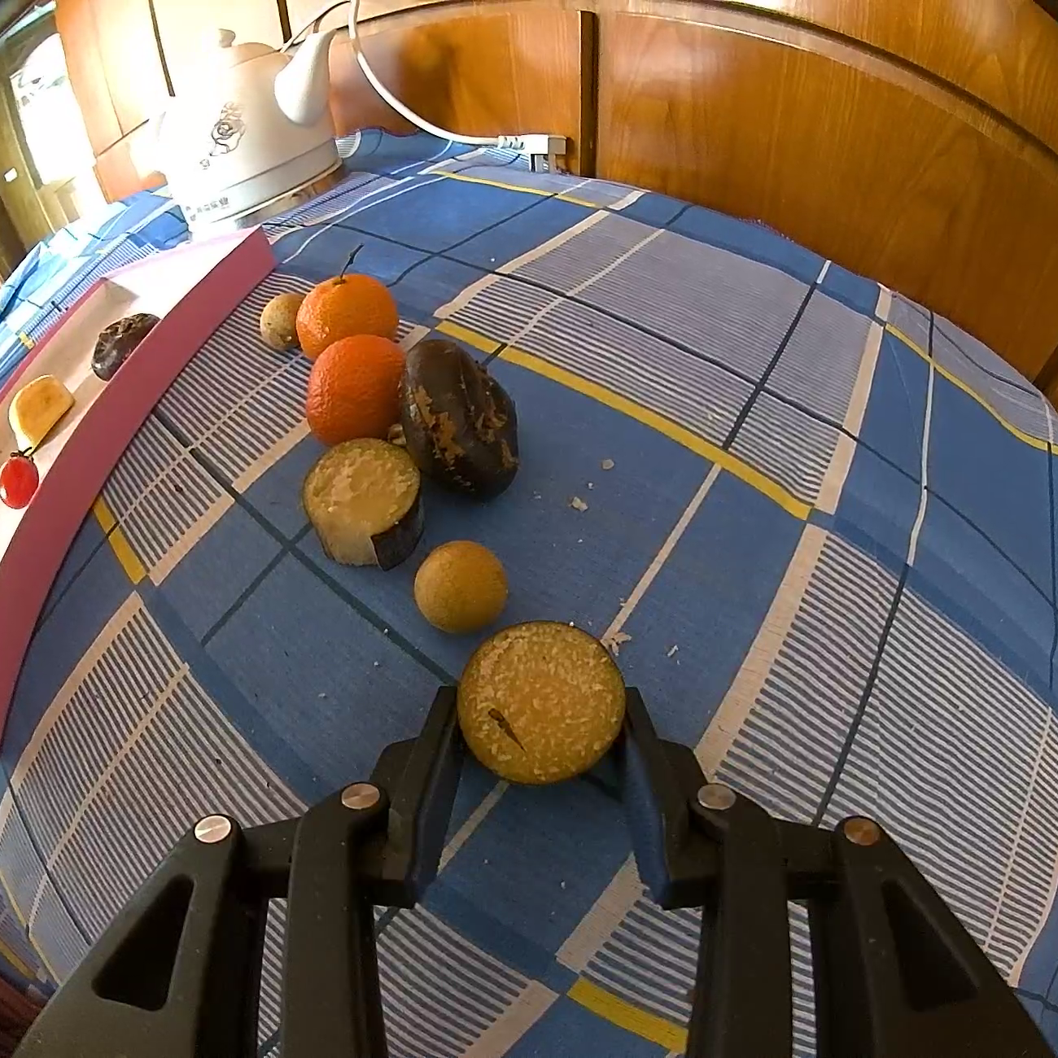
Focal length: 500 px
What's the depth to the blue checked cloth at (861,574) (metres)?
~0.138 metres.
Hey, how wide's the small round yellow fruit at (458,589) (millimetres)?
~23 millimetres.
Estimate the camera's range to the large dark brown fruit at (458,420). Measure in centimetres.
~12.2 centimetres.
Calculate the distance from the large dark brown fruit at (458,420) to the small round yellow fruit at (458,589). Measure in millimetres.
~43 millimetres.
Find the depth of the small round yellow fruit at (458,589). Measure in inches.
~4.7 inches.
